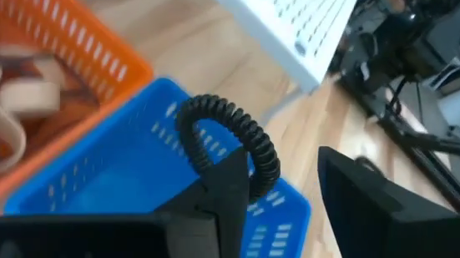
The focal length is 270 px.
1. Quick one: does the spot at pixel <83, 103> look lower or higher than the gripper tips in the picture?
higher
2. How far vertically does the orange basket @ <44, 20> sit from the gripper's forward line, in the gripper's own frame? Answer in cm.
up: 5.1 cm
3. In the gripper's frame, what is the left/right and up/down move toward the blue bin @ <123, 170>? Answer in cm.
left: 11.1 cm and down: 5.3 cm
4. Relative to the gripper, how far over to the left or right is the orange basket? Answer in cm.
left: 15.9 cm
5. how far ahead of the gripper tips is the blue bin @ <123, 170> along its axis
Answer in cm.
about 7.2 cm
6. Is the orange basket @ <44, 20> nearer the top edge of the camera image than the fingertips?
yes
